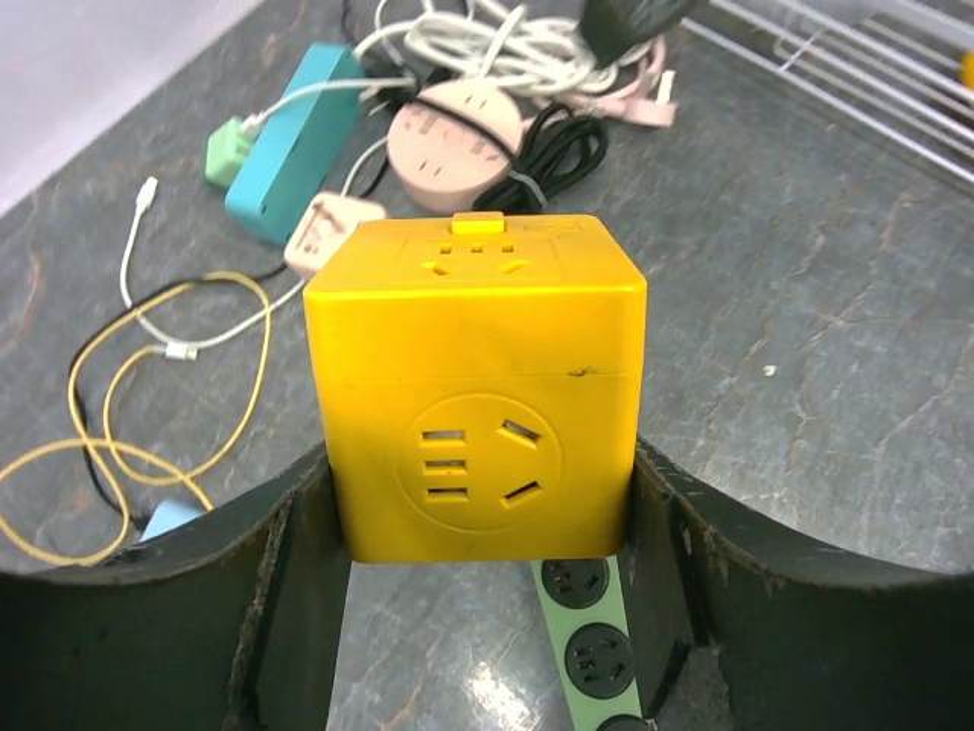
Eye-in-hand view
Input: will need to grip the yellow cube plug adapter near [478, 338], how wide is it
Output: around 2.2 inches
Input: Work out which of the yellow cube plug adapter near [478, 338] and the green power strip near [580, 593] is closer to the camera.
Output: the yellow cube plug adapter
